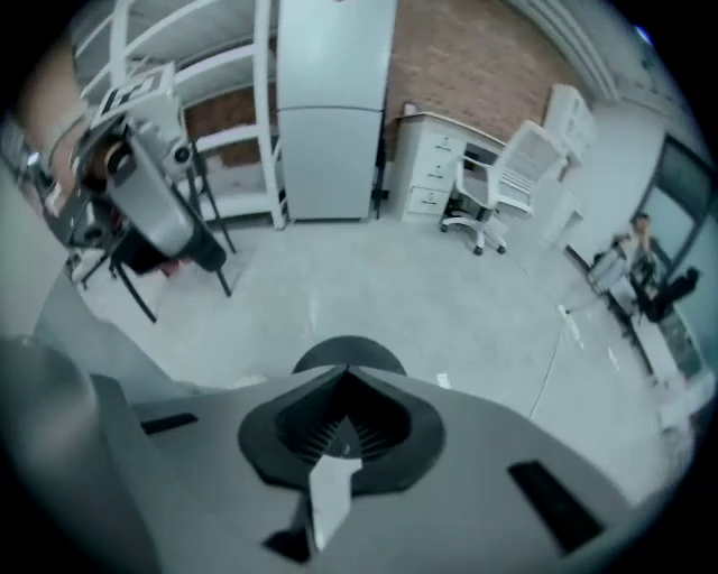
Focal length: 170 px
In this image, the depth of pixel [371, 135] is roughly 685 millimeters.
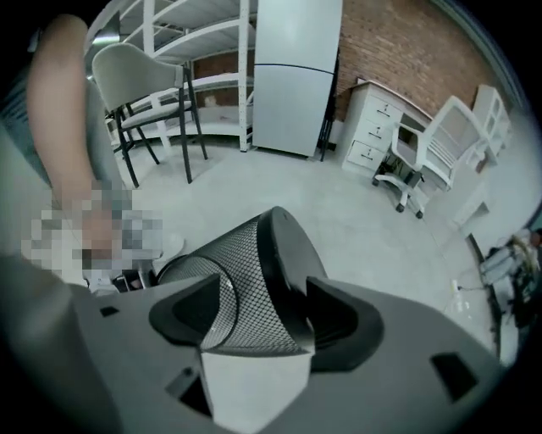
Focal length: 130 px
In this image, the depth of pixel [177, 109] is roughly 433 millimeters.
